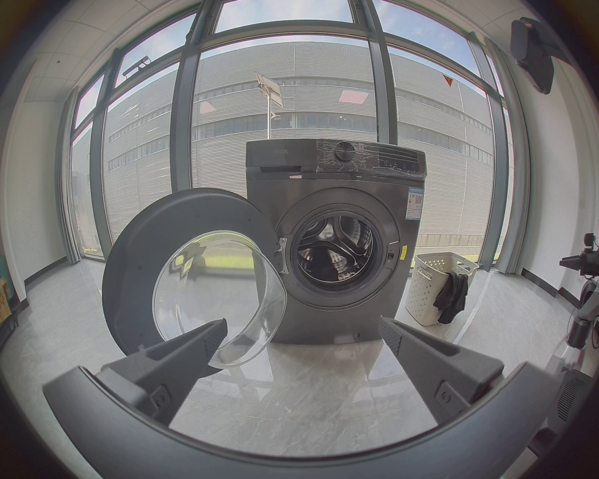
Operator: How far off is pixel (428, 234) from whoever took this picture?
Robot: around 117.5 cm
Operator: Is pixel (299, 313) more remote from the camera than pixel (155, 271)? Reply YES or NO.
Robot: YES
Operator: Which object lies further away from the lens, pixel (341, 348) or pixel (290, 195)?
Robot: pixel (341, 348)
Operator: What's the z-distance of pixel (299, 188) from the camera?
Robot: around 47.0 cm
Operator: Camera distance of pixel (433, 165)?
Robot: around 98.3 cm
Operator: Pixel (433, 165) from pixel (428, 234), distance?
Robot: around 58.1 cm
